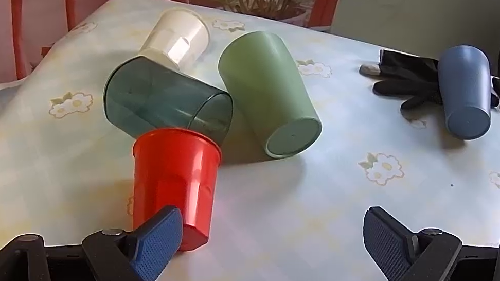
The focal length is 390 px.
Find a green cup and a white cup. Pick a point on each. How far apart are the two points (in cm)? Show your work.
Green cup: at (256, 68), depth ~ 32.8 cm
White cup: at (176, 42), depth ~ 35.6 cm
Offset in the image plane ~ 8.4 cm
Depth offset = 35.6 - 32.8 = 2.8 cm
Straight-line distance = sqrt(offset in the image plane**2 + depth offset**2) = sqrt(8.4**2 + 2.8**2) = 8.9 cm
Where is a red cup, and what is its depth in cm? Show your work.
Location: (176, 163)
Edges: (134, 182), (213, 194)
Size in the image = sqrt((213 - 134)**2 + (194 - 182)**2) = 80 px
Physical size ~ 5.2 cm
Distance from the camera = focal length * physical size / size in the image = 390 * 5.2 / 80 = 25.4 cm
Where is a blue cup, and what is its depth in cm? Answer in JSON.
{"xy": [465, 84], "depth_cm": 39.3}
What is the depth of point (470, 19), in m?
1.404
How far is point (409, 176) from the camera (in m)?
0.346
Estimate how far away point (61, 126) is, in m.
0.311
